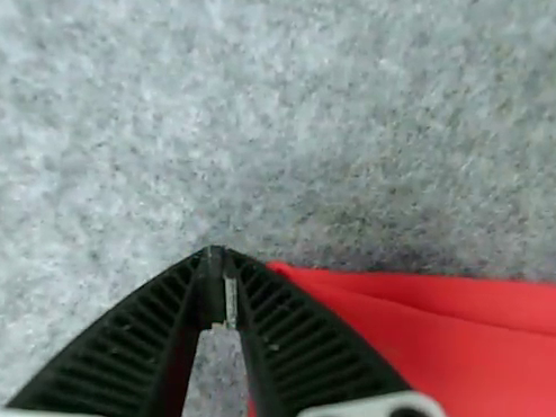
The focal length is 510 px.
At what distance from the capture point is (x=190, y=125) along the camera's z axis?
107 mm

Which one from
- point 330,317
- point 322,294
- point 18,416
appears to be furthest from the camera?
point 322,294

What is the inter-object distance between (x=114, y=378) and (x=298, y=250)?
0.169 ft

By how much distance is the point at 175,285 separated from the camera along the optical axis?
0.109 metres

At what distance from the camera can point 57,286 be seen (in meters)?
0.116

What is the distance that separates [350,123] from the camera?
11.2cm

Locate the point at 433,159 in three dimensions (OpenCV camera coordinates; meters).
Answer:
(0.035, -0.011, 0.118)

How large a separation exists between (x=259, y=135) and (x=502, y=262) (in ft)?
0.223

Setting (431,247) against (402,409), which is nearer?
(402,409)

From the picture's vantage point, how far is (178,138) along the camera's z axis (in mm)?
108

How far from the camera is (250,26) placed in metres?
0.102

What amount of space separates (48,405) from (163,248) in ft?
0.144

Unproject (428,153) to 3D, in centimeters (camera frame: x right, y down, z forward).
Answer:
(3.4, -1.2, 11.7)

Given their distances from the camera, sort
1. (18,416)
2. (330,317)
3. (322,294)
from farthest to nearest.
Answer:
(322,294), (330,317), (18,416)

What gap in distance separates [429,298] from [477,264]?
0.049 ft

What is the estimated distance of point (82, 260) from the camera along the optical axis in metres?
0.115

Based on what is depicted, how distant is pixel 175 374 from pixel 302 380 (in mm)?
25

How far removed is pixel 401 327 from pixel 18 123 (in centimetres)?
9.8

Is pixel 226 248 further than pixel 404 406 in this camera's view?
Yes

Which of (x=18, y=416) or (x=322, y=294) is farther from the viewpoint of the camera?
(x=322, y=294)

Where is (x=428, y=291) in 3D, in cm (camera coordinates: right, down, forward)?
(3.6, 2.0, 12.7)

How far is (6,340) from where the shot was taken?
119 millimetres

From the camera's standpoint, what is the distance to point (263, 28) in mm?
103
